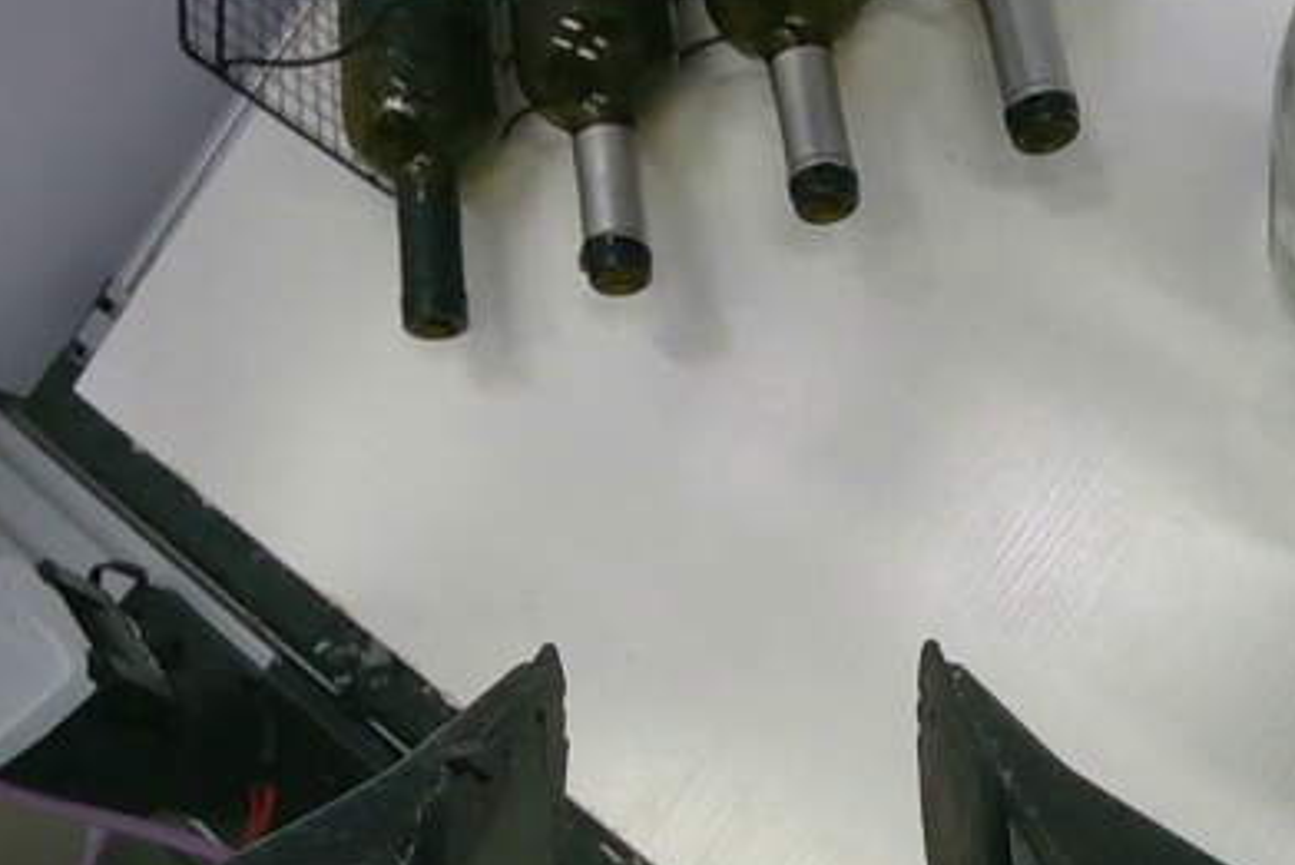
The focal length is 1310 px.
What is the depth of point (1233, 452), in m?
0.50
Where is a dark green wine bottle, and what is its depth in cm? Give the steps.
Pixel: (412, 14)
Edges: (343, 70), (488, 59)
Apparent size = √((488 − 343)² + (70 − 59)²) = 145 px
True size ≈ 6.7 cm
Distance = focal length × true size ÷ apparent size = 1310 × 6.7 ÷ 145 = 60.5 cm
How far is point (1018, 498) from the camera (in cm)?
52.4
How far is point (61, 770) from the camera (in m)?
0.49
